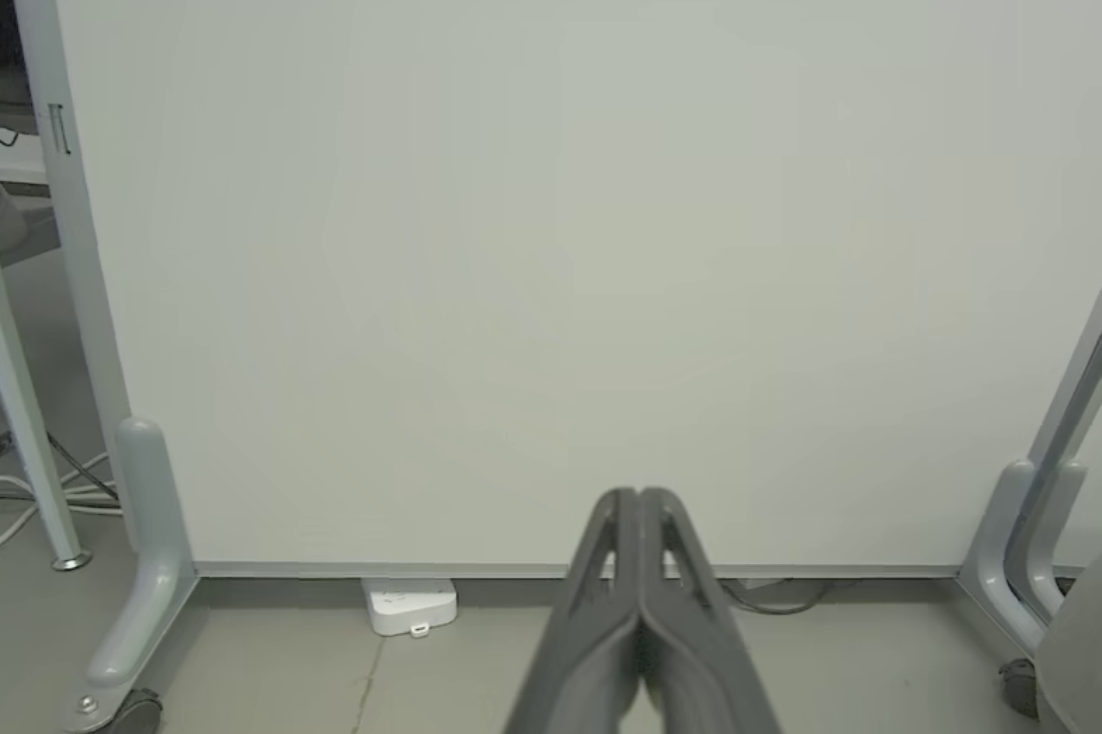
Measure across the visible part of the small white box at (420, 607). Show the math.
Actual span ≈ 9.7 cm
Edges: (366, 606), (456, 609)
Apparent span = √((456 - 366)² + (609 - 606)²) = 90 px
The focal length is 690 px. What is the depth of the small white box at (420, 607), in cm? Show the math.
Depth = focal length × actual span / apparent span = 690 × 9.7 / 90 = 74.4 cm
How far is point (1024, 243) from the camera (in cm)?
68.2
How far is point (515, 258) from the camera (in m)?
0.611
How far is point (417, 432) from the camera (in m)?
0.676
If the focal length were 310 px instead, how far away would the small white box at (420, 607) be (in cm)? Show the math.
Depth = focal length × actual span / apparent span = 310 × 9.7 / 90 = 33.4 cm
